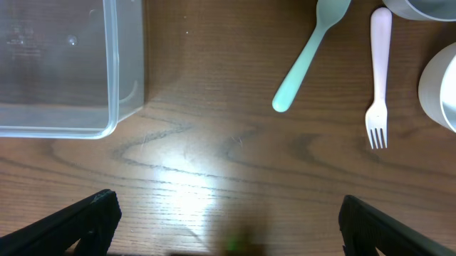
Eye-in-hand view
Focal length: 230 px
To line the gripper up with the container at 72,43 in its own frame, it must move 4.9 centimetres up.
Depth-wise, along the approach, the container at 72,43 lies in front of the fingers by 21.6 centimetres.
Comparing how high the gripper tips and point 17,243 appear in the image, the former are higher.
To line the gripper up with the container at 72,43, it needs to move 18.4 centimetres to the left.
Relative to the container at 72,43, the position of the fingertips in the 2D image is lower.
